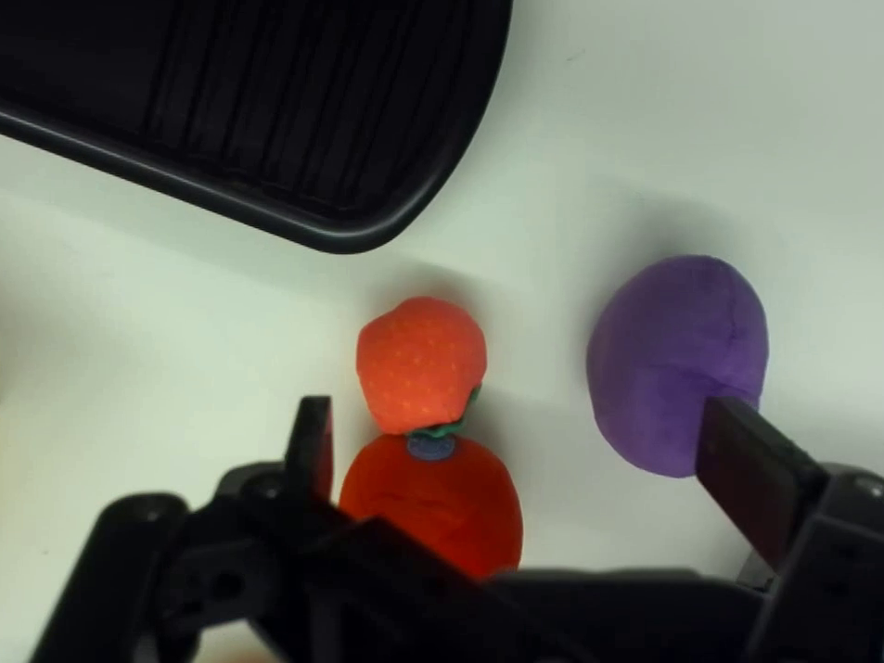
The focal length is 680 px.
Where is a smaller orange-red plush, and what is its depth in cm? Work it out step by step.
Pixel: (421, 362)
Edge pixels: (358, 378), (486, 347)
Span in pixels = √((486 - 358)² + (378 - 347)²) = 132 px
Physical span ≈ 5.5 cm
Depth = focal length · physical span / span in pixels = 680 · 5.5 / 132 = 28.3 cm
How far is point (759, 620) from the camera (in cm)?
7.7
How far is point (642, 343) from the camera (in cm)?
23.2
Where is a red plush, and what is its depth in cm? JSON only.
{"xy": [445, 500], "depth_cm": 25.9}
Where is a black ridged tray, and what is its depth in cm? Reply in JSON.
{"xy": [340, 117], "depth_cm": 28.8}
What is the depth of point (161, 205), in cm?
30.5
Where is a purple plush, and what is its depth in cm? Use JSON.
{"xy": [671, 362], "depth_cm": 22.1}
